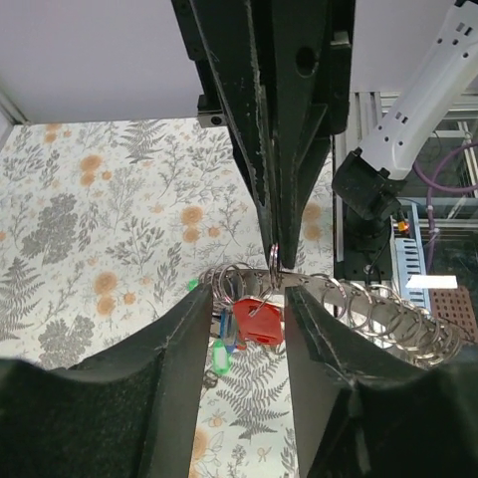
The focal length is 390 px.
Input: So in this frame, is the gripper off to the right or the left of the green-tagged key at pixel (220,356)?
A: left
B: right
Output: B
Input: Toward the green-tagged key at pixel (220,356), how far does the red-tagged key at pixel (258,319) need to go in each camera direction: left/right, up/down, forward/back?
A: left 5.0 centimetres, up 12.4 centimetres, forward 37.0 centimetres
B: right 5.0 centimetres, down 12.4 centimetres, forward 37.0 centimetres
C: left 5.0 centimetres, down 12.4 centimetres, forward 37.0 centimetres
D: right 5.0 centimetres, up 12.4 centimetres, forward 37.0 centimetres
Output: C
